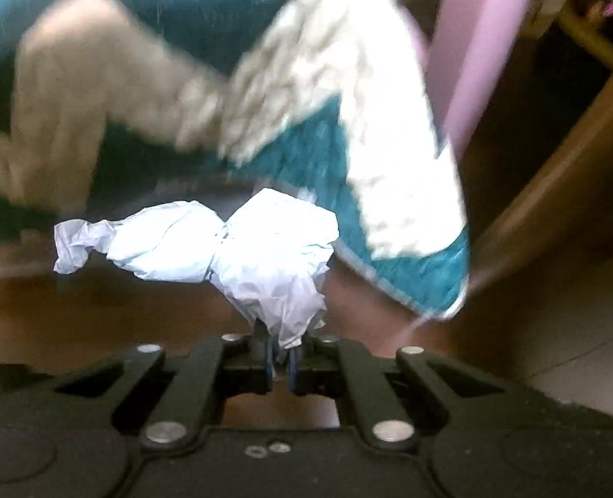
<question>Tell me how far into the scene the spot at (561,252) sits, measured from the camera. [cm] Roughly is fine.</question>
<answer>49 cm</answer>
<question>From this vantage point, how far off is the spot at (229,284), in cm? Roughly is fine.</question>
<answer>12 cm</answer>
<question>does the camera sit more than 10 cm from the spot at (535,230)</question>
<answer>yes</answer>
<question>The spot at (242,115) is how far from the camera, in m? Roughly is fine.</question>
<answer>0.22 m</answer>
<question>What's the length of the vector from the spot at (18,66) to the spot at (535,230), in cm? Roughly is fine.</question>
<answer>29 cm</answer>
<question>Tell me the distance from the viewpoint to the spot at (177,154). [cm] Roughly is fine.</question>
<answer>25 cm</answer>
